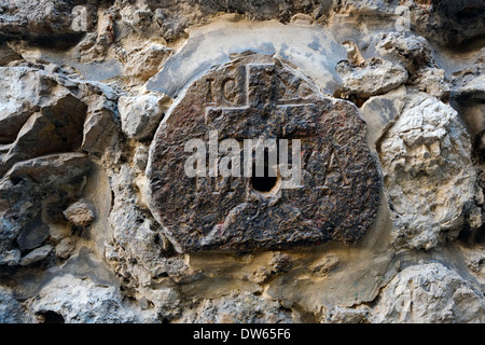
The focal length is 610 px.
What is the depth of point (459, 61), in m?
1.284
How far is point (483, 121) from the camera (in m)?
1.219
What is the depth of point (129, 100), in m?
1.169
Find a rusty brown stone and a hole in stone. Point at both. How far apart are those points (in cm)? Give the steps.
Rusty brown stone: at (244, 198), depth ≈ 108.2 cm
Hole in stone: at (264, 179), depth ≈ 112.5 cm
Offset in the image plane ≈ 5.1 cm
Depth offset = 112.5 - 108.2 = 4.3 cm
Distance = sqrt(offset in the image plane^2 + depth offset^2) = sqrt(5.1^2 + 4.3^2) = 6.7 cm
